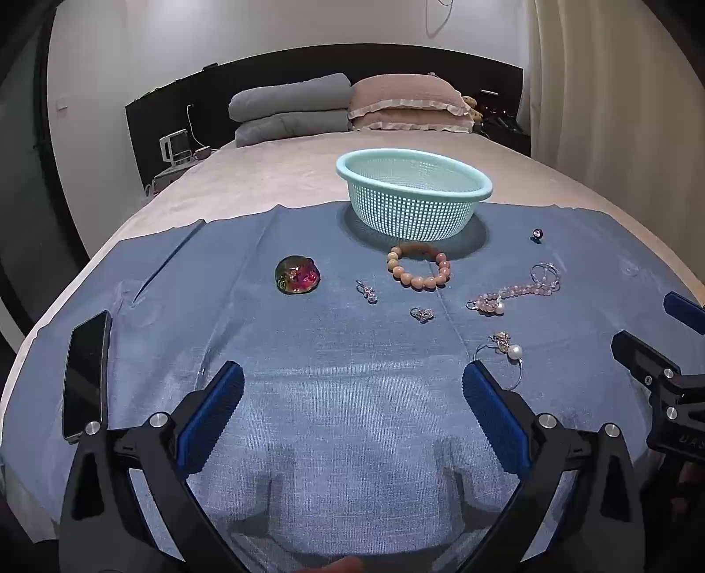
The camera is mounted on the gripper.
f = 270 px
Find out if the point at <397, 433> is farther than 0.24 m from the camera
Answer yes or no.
No.

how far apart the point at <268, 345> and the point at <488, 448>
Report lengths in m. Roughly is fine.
Between the point at <268, 345> and the point at <488, 448>, the distance is 0.18 m.

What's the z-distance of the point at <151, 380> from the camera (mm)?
From where the picture was taken, the point at <151, 380> is about 175 mm away.

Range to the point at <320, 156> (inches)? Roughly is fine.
The estimated depth of the point at <320, 156> from the camera is 28 in.

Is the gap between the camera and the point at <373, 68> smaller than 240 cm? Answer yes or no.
Yes.

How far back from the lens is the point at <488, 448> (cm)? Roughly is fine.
From the viewpoint of this photo, the point at <488, 448> is 13 cm away.

